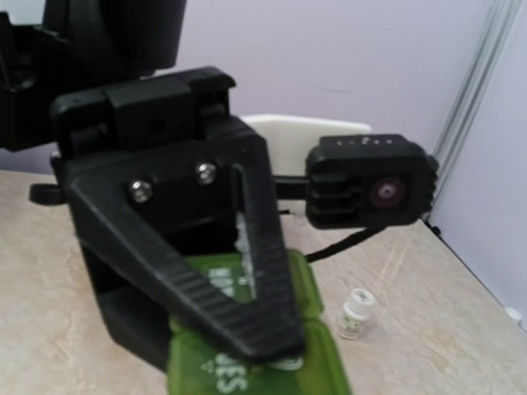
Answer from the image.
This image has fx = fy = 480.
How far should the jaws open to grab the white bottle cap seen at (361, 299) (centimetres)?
2.4 centimetres
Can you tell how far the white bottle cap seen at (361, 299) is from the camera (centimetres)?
47.1 centimetres
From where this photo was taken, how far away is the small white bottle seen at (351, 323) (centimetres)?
47.8 centimetres
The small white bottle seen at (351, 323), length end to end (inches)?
2.2 inches
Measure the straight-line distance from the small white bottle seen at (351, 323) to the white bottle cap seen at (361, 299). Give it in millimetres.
28 millimetres
